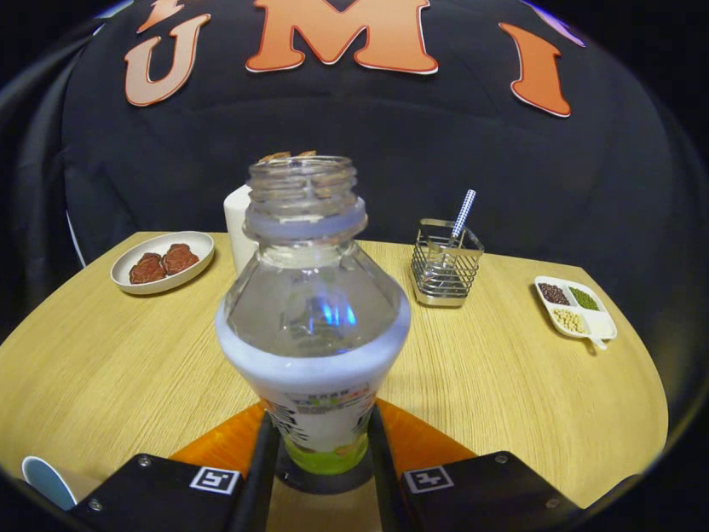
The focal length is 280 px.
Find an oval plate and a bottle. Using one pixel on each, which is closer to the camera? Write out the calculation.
Oval plate: at (202, 246), depth ~ 45.2 cm
Bottle: at (312, 313), depth ~ 7.1 cm
Comparison: 7.1 < 45.2
Answer: bottle
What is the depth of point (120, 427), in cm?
18.0
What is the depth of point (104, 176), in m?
0.56
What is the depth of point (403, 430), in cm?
10.7
